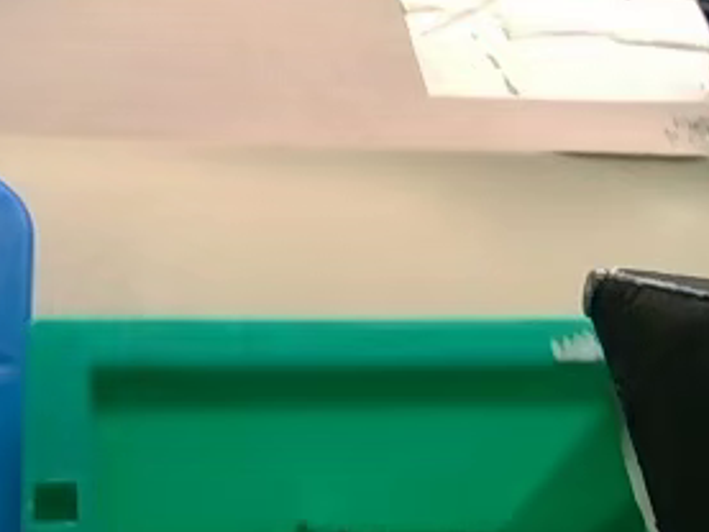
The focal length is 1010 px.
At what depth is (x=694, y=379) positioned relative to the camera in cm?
8.7

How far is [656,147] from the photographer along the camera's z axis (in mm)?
378

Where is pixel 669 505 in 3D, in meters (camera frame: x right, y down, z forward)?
(0.027, 0.021, 0.092)

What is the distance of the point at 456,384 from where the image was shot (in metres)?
0.193

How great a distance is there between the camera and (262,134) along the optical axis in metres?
0.330

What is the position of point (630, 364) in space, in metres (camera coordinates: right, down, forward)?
(0.025, 0.009, 0.099)

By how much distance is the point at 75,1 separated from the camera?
0.347m

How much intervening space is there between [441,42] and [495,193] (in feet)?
0.251

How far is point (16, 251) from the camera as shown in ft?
0.615

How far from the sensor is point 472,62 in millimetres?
383

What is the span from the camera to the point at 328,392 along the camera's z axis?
18.5cm

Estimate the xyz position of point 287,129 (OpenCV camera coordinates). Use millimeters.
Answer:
(-23, -45, 335)

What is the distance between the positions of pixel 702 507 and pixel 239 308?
20.1cm

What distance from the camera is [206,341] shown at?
0.173m

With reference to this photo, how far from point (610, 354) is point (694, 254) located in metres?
0.254
